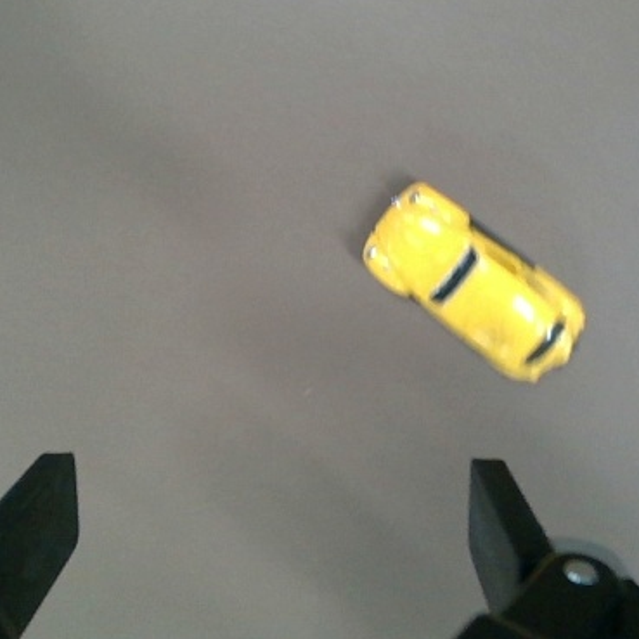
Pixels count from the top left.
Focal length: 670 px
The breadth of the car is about 4 centimetres.
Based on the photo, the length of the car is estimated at 10 centimetres.
